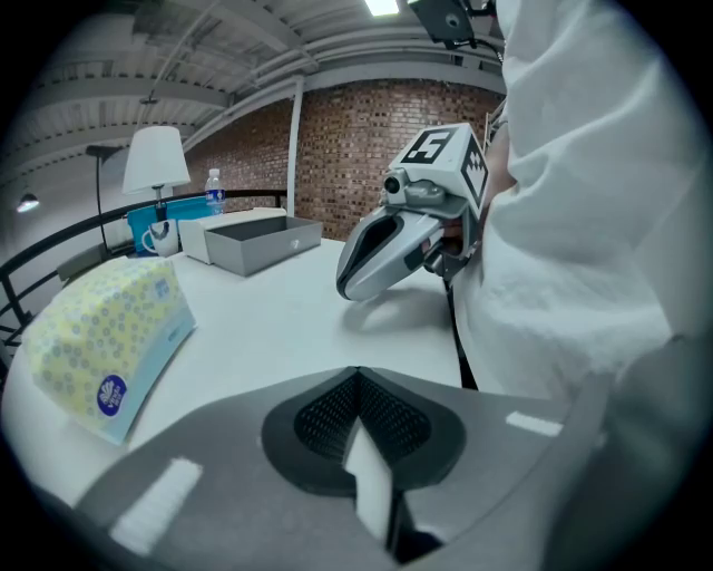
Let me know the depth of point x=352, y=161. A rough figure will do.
~168 centimeters.
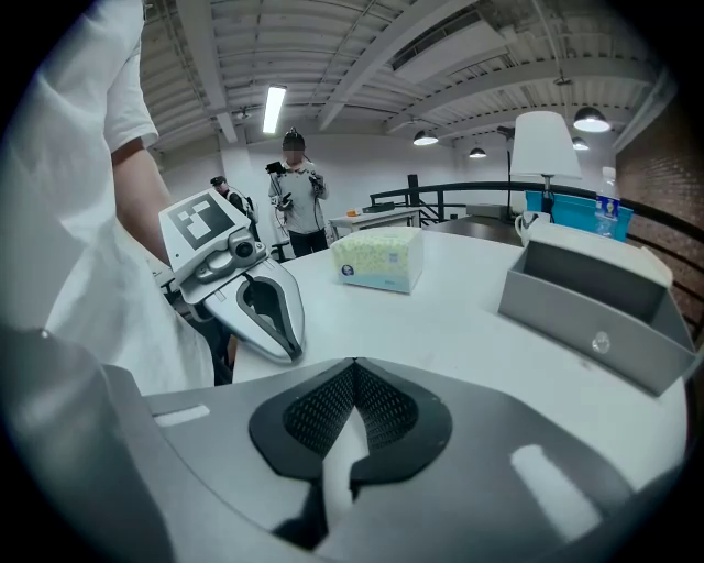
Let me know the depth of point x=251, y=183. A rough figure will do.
~281 centimeters.
